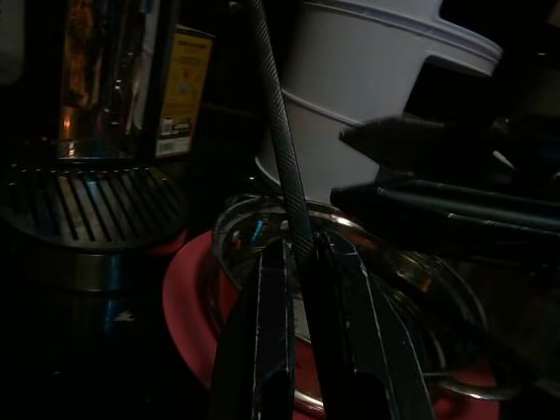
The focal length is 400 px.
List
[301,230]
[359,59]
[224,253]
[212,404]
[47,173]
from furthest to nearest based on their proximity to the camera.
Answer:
[359,59], [47,173], [224,253], [301,230], [212,404]

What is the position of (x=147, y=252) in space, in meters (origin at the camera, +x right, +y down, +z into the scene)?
(-0.087, 0.028, 0.261)

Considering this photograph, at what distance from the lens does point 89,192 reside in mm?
283

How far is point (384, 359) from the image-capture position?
68mm

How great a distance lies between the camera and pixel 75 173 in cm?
29.7

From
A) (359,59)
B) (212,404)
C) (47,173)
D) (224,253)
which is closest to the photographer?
(212,404)

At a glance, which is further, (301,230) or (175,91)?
(175,91)

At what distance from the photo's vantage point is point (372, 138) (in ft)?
0.670

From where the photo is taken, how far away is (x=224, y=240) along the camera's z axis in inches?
9.34

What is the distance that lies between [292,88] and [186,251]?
25.1cm

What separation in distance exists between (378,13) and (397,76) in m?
0.062

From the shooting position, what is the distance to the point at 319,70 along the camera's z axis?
41.7 centimetres

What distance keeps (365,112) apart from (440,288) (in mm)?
201

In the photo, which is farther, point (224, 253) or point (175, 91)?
point (175, 91)

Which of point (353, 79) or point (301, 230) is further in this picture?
point (353, 79)

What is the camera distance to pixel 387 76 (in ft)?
1.286

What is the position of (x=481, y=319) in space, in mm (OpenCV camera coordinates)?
(126, 69, 252)

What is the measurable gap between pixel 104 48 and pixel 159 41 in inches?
1.92

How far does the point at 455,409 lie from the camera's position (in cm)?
20.5

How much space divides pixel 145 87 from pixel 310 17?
0.197m

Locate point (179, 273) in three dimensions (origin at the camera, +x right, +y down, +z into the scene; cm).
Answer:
(-6.4, 4.0, 25.4)

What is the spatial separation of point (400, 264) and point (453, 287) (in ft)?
0.123

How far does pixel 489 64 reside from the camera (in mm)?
410
